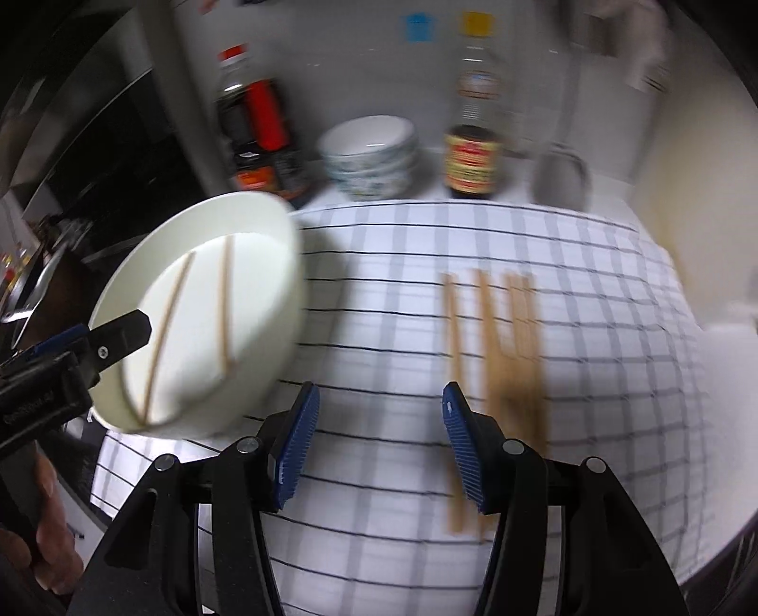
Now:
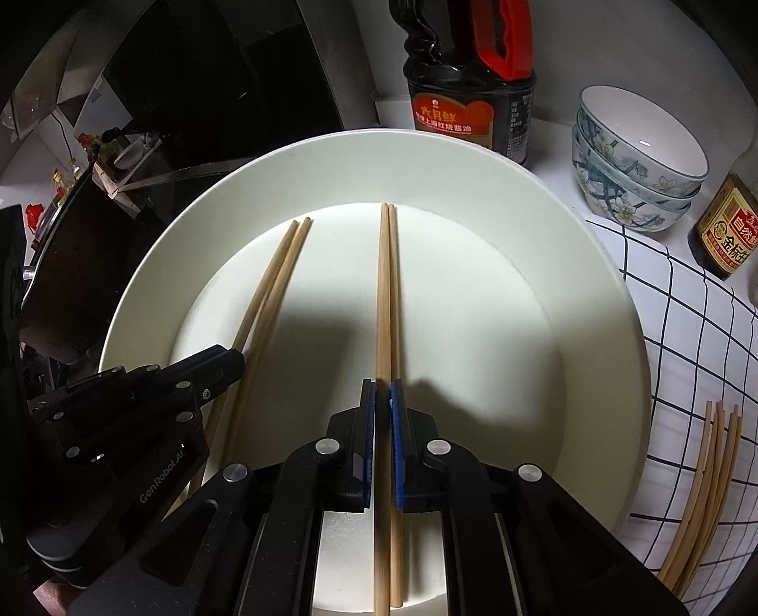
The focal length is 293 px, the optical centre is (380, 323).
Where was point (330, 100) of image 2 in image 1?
[198, 183]
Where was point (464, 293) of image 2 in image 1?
[259, 261]
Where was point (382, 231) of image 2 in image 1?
[225, 247]
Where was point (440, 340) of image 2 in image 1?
[247, 282]
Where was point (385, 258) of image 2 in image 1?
[225, 258]
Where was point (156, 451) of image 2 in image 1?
on the gripper
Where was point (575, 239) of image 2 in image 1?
[284, 213]
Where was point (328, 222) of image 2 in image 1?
[203, 251]
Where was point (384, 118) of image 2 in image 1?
[238, 187]
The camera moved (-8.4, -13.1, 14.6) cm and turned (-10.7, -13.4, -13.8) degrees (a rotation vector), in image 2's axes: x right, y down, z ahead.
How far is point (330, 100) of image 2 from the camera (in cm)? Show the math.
Same point in image 1: (198, 183)
Lens distortion: too large to triangulate
Estimated depth ~ 20.7 cm
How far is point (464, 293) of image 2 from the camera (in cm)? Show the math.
Same point in image 1: (259, 261)
Lens distortion: too large to triangulate
Estimated depth ~ 15.7 cm
